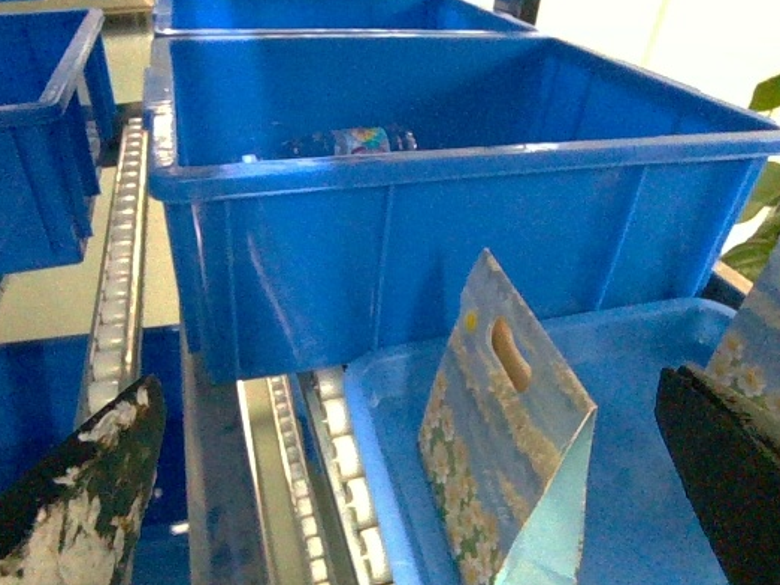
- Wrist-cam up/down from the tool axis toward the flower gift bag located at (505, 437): Down
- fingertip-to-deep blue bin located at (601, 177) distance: 35.4 cm
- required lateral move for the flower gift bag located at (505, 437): Right
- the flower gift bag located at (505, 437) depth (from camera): 28.4 cm
